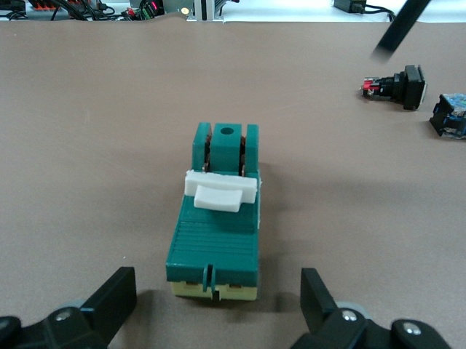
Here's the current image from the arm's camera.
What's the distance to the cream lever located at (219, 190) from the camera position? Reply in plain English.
The camera sees the cream lever located at (219, 190) at a depth of 0.146 metres.
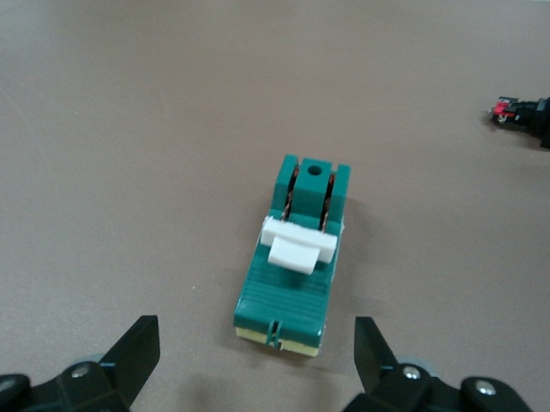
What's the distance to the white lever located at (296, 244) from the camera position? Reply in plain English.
The camera sees the white lever located at (296, 244) at a depth of 0.165 metres.
